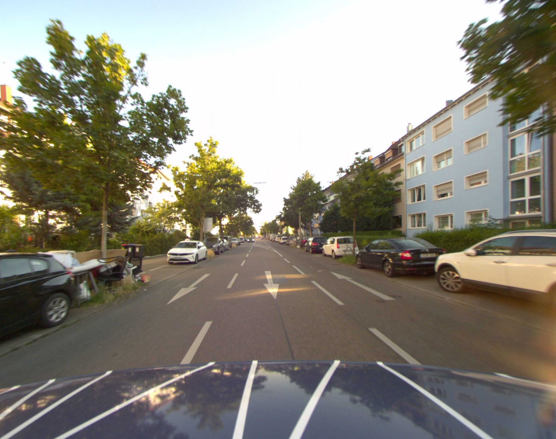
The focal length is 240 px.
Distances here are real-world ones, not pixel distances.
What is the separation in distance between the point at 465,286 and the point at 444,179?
20.4 meters

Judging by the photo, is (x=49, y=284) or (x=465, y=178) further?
(x=465, y=178)

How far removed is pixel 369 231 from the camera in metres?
29.6

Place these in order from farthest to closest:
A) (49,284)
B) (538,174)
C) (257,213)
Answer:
(257,213), (538,174), (49,284)

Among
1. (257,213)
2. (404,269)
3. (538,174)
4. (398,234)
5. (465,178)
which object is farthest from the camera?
(257,213)

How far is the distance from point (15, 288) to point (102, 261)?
317 centimetres

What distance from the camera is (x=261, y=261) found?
52.4 ft

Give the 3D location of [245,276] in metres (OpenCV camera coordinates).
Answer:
(-1.42, 2.41, 9.92)

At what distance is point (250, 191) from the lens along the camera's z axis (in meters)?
32.5

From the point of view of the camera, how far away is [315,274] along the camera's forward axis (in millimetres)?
10914

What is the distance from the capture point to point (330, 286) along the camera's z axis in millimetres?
8271

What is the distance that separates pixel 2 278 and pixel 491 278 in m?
9.61

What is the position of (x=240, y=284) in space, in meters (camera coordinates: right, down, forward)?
(-1.40, 2.33, 8.47)

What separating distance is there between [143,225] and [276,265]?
20663 millimetres

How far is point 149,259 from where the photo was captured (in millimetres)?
18700

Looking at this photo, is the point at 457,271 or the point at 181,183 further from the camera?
the point at 181,183

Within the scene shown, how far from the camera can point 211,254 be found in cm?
1939

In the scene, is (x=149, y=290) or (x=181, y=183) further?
(x=181, y=183)

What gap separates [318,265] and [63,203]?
12807 millimetres

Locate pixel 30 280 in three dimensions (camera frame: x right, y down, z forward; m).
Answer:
(-4.39, 1.08, 3.82)

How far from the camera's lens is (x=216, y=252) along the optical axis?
21128 millimetres

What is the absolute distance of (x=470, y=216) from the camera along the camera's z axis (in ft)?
68.2

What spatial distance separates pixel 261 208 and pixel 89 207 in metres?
23.0
